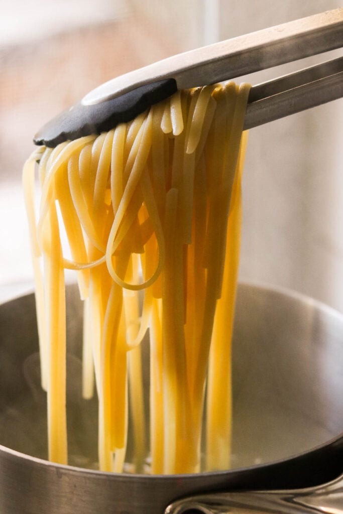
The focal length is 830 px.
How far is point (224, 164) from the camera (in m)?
0.404
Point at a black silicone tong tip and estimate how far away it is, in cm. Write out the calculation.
Position in the image: (103, 113)
Endpoints: (33, 141), (176, 86)
Size in the image = sqrt((176 - 33)^2 + (141 - 86)^2) = 153 px
Real size: about 7.5 cm
Depth = focal length * real size / size in the image = 830 * 7.5 / 153 = 40.7 cm
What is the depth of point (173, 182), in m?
0.399
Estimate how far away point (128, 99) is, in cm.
39.8
